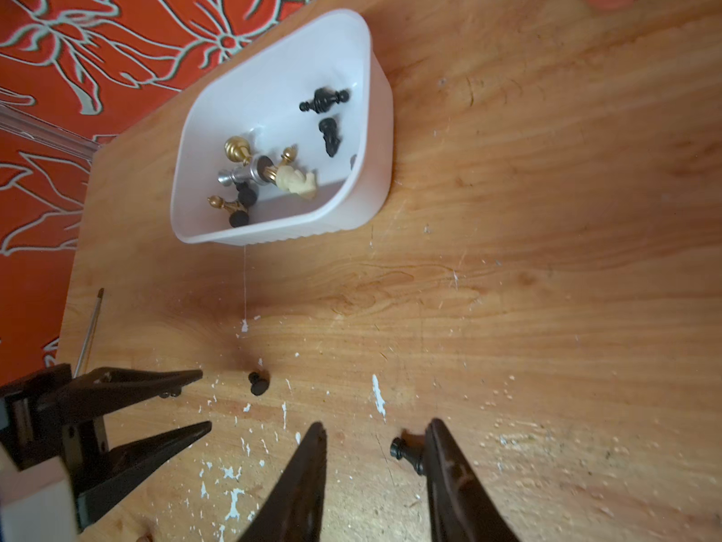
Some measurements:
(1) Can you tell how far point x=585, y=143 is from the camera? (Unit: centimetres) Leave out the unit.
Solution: 18.6
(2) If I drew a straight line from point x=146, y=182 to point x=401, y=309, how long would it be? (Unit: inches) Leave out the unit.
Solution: 20.6
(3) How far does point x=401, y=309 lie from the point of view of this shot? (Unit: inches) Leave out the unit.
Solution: 9.5
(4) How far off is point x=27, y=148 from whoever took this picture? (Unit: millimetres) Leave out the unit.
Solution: 668
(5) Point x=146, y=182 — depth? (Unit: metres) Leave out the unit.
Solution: 0.537
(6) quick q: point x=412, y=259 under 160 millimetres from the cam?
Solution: Nope.
